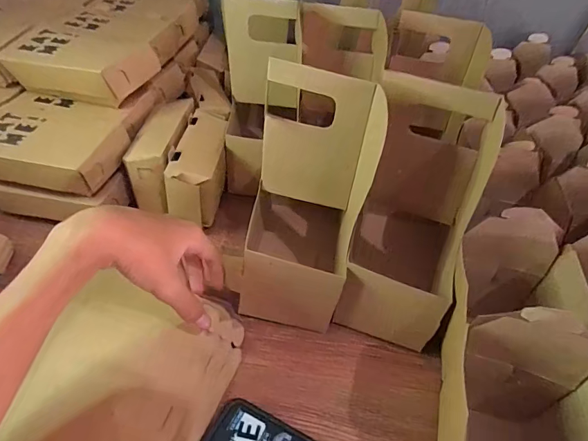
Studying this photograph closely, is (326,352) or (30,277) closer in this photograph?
(30,277)

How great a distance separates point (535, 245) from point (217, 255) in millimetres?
284

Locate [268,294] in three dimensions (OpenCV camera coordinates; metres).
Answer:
(-0.025, 0.075, 0.397)

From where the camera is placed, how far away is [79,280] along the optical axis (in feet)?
0.855

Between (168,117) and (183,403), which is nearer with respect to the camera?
(183,403)

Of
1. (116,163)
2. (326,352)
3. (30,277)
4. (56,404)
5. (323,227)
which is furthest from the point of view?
(323,227)

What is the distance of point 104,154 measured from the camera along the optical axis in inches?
17.13

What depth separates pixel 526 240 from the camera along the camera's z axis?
0.347 meters

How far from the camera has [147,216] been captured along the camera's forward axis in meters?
0.297

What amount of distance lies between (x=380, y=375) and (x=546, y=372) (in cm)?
13.6

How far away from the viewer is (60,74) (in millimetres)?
488

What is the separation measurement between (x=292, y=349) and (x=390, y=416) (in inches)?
4.16

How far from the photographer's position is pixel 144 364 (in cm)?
32.5

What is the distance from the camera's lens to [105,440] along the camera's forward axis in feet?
0.949

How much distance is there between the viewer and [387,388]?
1.177ft

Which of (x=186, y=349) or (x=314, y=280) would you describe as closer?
(x=186, y=349)

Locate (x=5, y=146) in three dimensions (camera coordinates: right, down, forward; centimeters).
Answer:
(-31.2, -7.9, 42.7)

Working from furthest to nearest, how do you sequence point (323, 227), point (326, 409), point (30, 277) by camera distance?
point (323, 227)
point (326, 409)
point (30, 277)

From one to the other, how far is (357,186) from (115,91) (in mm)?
307

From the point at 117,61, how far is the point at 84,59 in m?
0.035

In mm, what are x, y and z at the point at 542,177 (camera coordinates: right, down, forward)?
(277, -48, 440)

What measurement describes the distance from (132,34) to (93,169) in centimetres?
21.9

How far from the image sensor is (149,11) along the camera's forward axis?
0.602 metres
